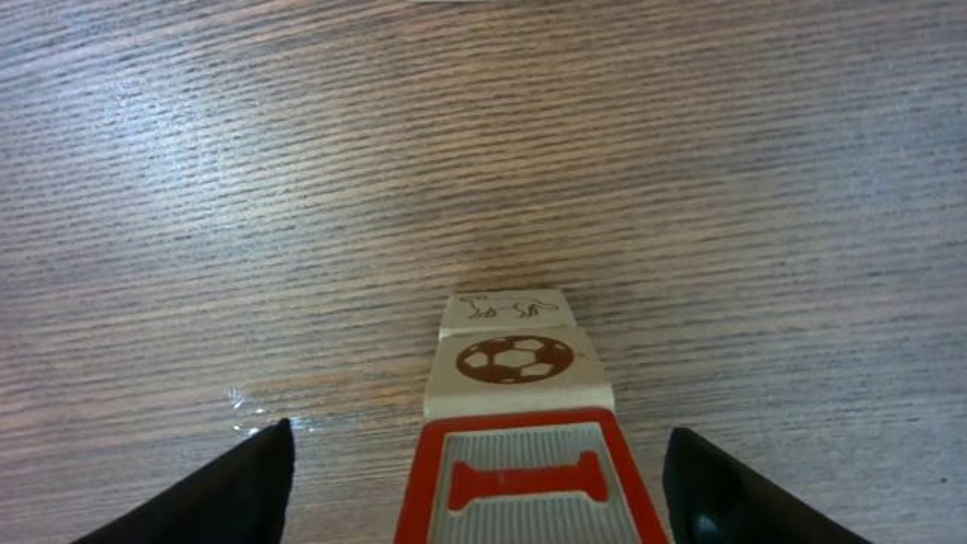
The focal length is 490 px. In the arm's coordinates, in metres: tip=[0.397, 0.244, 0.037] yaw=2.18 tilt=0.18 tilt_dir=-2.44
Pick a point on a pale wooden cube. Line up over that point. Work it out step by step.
Pale wooden cube: at (515, 370)
Going straight down, the gripper lands at: (482, 351)
Gap right in the image ~ 0.008 m
Gap up in the image ~ 0.014 m, after correcting for the viewing angle (in raw pixels, the point is below the landing spot)
Image right, in the arm's axes = (cos(yaw), sin(yaw)) = (cos(2.18), sin(2.18)) = (-0.572, 0.820)
Image up, in the arm's axes = (-sin(yaw), cos(yaw)) = (-0.820, -0.572)
Move = gap right * image right + gap up * image up = 0.008 * (-0.572, 0.820) + 0.014 * (-0.820, -0.572) = (-0.016, -0.001) m
New position = tip + move = (0.397, 0.244) + (-0.016, -0.001) = (0.381, 0.243) m
Distance to move = sqrt((-0.016)**2 + (-0.001)**2) = 0.016 m
Lined up already (within 0.02 m)? 0.016 < 0.02, so yes
